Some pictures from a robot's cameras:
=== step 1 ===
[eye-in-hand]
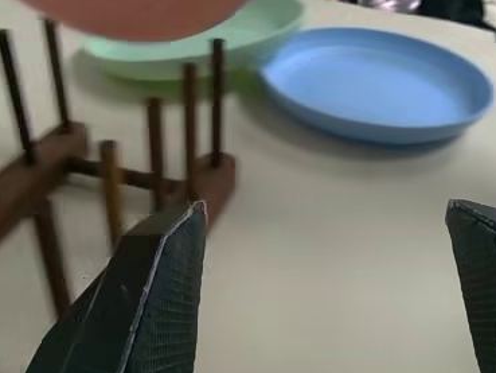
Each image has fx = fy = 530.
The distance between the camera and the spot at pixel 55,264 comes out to 0.181 meters.
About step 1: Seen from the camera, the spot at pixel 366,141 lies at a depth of 0.401 meters.
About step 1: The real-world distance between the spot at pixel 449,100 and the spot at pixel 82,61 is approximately 0.327 meters.
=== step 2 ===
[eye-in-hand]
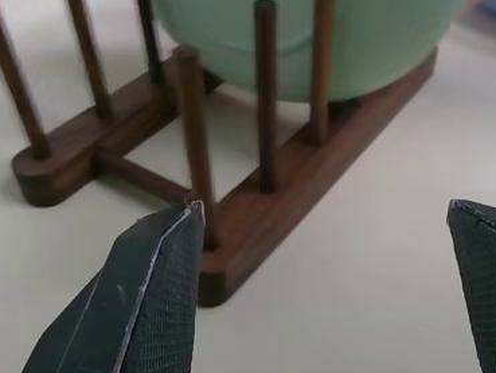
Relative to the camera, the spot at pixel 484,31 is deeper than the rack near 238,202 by 0.149 meters.
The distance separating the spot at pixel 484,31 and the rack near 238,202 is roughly 0.254 meters.
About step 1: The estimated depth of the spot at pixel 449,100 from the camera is 0.469 meters.
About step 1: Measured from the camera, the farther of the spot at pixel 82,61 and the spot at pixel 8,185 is the spot at pixel 82,61.
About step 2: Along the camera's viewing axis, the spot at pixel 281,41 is 0.233 meters out.
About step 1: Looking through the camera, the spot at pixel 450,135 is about 0.395 meters away.
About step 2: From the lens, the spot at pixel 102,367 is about 0.062 meters away.
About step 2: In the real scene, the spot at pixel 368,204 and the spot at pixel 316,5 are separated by 0.091 meters, point to point.
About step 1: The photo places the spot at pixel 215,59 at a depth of 0.297 meters.
